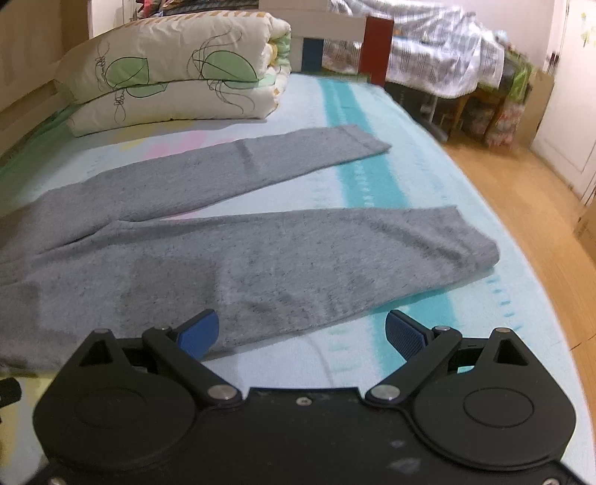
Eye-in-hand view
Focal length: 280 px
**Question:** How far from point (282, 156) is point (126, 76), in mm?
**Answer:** About 504 mm

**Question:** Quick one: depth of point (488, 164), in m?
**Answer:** About 1.445 m

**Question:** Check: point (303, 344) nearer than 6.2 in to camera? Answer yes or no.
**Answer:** No

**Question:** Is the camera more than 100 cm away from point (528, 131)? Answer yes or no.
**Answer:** Yes

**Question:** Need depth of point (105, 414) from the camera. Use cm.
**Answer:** About 4.0 cm

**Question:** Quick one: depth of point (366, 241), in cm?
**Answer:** About 36.1 cm

